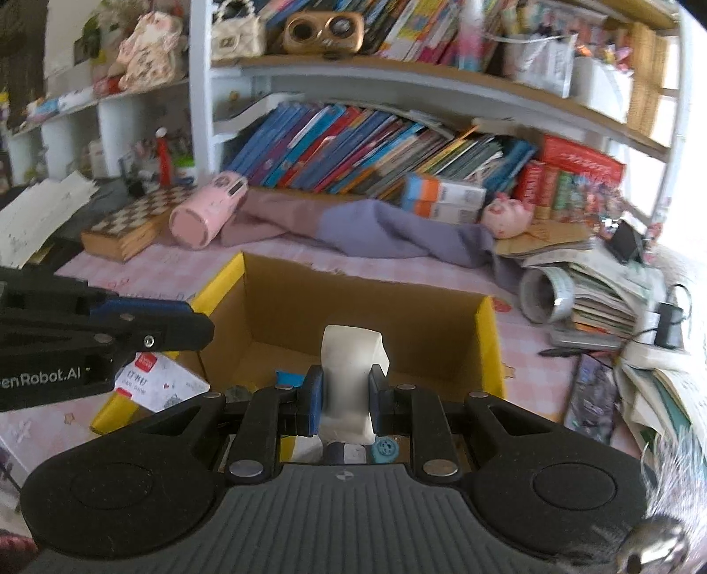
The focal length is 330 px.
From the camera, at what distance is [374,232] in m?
0.55

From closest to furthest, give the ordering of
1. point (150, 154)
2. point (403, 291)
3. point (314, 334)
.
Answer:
point (403, 291) < point (314, 334) < point (150, 154)

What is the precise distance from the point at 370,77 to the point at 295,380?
1.916 feet

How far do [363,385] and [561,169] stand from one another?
0.66m

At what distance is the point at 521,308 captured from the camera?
46.0 cm

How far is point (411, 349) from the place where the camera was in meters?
0.32

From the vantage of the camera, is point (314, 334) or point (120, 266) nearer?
point (314, 334)

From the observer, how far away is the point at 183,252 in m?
0.54

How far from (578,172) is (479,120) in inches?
9.40

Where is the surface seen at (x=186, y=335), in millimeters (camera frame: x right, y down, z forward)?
(-73, 20, 143)

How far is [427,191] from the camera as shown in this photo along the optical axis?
1.847ft

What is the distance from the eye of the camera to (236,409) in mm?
89

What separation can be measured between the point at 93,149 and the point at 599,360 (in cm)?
133.5

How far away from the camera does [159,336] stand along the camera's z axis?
129 millimetres

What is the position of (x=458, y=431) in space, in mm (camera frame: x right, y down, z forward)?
(33, 39, 84)

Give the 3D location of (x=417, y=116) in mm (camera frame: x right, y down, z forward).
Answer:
(144, -337, 551)

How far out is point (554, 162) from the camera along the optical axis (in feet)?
1.74

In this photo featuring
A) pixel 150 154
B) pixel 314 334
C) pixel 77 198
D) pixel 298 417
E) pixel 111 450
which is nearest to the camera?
pixel 111 450

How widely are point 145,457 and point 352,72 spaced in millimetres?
692

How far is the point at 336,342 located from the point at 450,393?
229 millimetres

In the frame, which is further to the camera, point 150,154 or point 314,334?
point 150,154

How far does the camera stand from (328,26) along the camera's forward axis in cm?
43.0

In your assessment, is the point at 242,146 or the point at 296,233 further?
the point at 242,146
